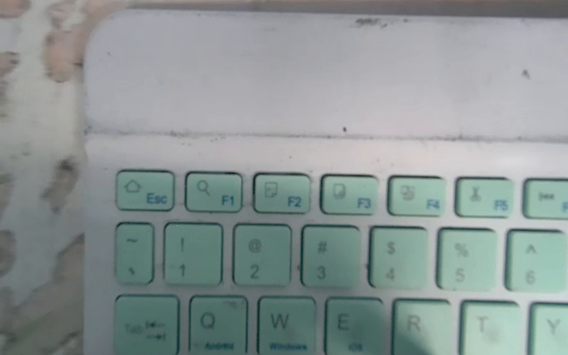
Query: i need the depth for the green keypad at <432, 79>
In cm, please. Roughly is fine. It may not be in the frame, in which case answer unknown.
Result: I'd estimate 9 cm.
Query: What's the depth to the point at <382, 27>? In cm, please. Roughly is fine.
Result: I'd say 9 cm.
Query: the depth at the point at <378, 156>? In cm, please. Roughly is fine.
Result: It's roughly 9 cm from the lens.
